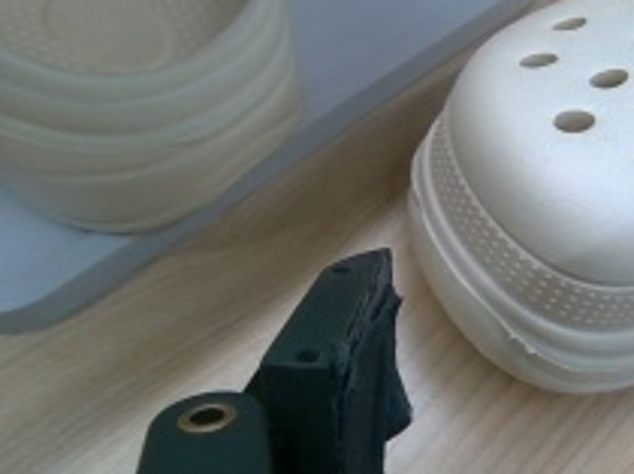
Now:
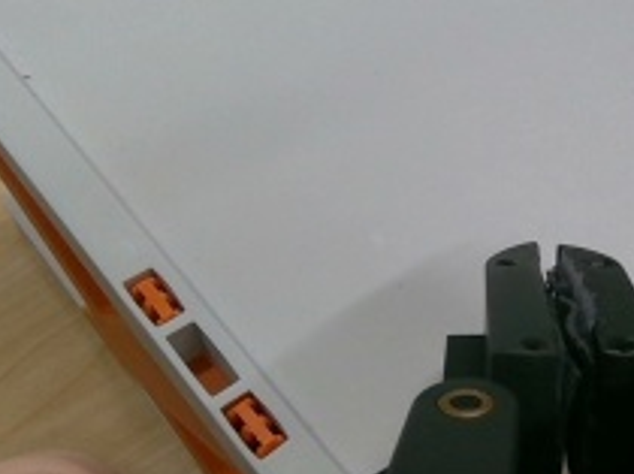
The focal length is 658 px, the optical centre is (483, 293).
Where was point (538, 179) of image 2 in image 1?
out of view
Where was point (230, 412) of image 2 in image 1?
moved
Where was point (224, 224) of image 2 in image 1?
out of view
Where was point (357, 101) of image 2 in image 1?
out of view
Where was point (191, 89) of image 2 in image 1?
out of view
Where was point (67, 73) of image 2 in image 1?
out of view
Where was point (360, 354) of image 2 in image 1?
out of view
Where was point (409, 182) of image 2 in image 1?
out of view
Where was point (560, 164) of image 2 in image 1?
out of view
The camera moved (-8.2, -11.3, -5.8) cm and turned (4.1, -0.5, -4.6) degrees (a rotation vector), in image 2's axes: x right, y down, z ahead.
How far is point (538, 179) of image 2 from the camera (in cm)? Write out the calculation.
In image 1: out of view, so can't triangulate
Depth ≈ 13.2 cm
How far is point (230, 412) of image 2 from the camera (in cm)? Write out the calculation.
In image 1: it moved, so can't triangulate
Depth ≈ 9.5 cm
